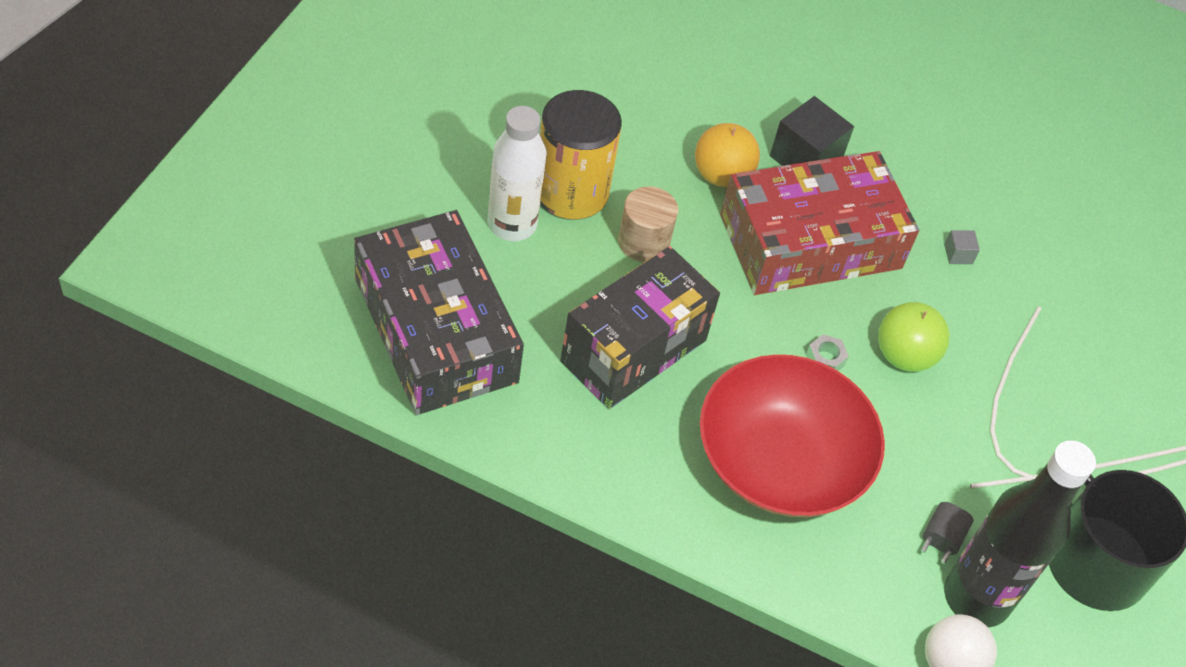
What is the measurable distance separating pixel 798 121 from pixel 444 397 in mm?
462

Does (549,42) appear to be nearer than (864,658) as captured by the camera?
No

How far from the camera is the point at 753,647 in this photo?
2002mm

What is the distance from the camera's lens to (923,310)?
144.4cm

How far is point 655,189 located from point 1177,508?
54.0cm

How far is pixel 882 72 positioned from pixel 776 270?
1.103 ft

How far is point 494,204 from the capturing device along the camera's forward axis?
1483mm

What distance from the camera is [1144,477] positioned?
1.338 metres

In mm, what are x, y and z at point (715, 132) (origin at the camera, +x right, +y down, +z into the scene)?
(119, -196, 1546)

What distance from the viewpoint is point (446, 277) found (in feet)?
4.596

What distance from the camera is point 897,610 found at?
4.379 feet

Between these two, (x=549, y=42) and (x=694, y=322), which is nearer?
(x=694, y=322)

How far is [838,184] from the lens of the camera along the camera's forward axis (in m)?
1.514

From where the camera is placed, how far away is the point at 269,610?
1.960m

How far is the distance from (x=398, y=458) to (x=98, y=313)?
469 mm

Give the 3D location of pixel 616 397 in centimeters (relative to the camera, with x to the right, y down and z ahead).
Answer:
(2.1, 5.7, 140.8)

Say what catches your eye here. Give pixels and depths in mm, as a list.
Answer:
- bottle (1018,538): 1219 mm
- box (638,326): 1376 mm

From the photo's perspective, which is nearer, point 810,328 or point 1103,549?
point 1103,549
